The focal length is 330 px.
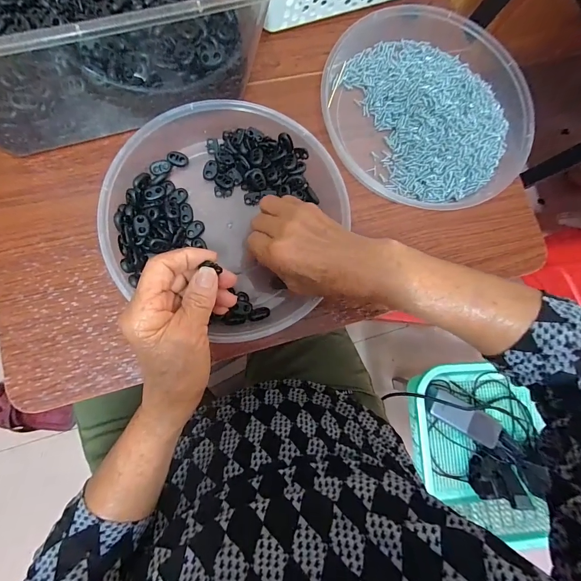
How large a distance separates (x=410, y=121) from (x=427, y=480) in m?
0.570

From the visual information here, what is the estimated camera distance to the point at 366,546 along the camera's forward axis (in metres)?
0.220

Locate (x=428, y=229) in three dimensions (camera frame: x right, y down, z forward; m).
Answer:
(0.153, -0.071, 0.377)

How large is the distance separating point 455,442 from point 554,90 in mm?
1222

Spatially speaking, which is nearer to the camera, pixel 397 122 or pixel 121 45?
pixel 121 45

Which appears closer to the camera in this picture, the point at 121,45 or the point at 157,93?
the point at 121,45

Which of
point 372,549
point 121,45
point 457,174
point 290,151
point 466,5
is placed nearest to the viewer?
point 372,549

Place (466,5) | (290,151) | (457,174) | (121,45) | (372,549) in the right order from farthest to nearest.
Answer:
(466,5) > (457,174) > (290,151) > (121,45) > (372,549)

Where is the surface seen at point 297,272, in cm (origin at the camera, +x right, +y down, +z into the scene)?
(0.4, -1.6, 25.4)

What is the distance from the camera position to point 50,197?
30.7 centimetres

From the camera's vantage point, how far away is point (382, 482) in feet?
0.842

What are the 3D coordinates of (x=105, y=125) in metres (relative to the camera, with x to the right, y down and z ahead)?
(-0.186, -0.166, 0.303)

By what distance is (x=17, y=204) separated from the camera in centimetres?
29.7

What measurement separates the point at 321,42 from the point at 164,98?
0.715ft

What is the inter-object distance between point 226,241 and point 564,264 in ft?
3.150

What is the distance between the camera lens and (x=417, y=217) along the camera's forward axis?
0.373 m

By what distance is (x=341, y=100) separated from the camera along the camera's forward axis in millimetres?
375

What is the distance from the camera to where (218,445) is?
0.329m

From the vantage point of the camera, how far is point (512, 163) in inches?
14.93

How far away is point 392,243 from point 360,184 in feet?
0.430

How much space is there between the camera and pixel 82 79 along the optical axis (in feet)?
0.783

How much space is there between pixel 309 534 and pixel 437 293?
0.618 ft

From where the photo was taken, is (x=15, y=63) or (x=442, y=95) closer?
(x=15, y=63)
